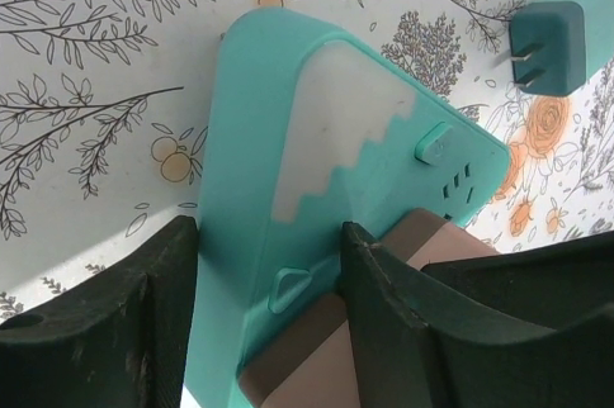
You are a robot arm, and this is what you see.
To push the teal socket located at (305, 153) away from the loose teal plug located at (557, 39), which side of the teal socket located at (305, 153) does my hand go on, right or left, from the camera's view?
right
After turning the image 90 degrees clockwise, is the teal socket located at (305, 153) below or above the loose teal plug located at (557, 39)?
above
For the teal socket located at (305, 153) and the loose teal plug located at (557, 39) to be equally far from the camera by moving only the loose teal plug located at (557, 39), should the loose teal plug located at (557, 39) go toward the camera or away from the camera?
toward the camera
